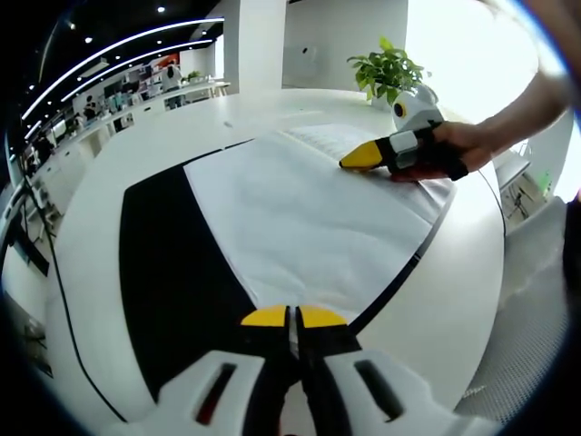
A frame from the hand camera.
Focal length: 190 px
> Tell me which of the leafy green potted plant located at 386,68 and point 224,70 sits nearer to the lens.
leafy green potted plant located at 386,68
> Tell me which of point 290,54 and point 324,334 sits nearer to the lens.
point 324,334
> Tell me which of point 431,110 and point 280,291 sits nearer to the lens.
point 280,291
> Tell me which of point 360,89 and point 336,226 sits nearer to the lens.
point 336,226
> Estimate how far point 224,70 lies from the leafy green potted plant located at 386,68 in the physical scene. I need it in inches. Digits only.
106.5
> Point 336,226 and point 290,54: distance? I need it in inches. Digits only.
145.5
